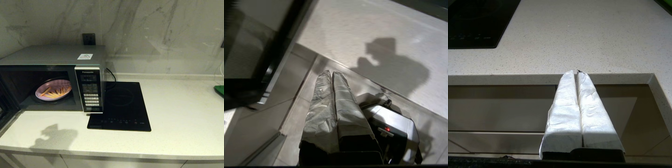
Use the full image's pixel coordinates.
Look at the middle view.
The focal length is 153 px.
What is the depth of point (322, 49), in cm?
40.8
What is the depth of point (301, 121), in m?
1.260
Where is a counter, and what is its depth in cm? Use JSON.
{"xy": [376, 30], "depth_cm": 38.6}
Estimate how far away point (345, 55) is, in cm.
40.2
